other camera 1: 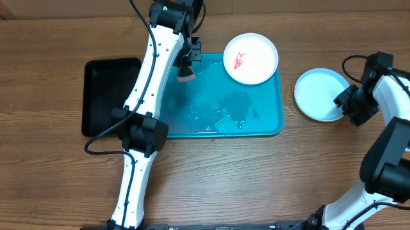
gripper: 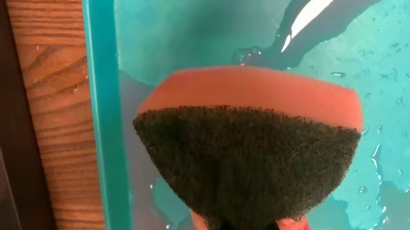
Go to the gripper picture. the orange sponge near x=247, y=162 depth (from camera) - 86 mm
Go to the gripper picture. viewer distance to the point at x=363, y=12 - 205 mm
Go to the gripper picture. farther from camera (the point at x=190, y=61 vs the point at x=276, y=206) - the point at x=190, y=61
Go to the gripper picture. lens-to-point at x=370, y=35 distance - 208 mm
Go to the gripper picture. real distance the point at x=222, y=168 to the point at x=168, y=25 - 159 mm
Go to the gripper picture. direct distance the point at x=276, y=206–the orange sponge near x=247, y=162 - 14 mm
